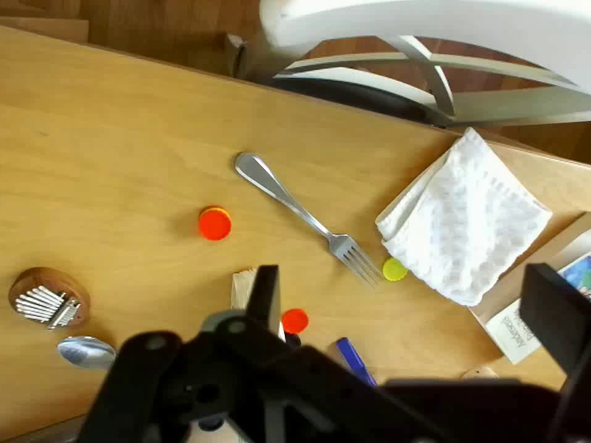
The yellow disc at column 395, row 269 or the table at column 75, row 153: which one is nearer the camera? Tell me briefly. That's the table.
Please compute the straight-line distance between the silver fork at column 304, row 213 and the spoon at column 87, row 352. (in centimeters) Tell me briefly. Around 26.6 cm.
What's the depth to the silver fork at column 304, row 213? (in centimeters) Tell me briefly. I'd estimate 47.4 cm.
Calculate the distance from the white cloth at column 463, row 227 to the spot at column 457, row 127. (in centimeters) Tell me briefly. They're about 24.4 cm apart.
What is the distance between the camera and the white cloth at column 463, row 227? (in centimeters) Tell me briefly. Approximately 49.3 cm.
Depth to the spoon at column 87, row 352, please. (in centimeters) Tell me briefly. Somewhere near 47.6 cm.
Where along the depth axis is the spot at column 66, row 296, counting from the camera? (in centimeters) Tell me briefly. Looks like 44.2 cm.
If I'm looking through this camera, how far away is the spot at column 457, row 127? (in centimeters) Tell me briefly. 67.5 cm.
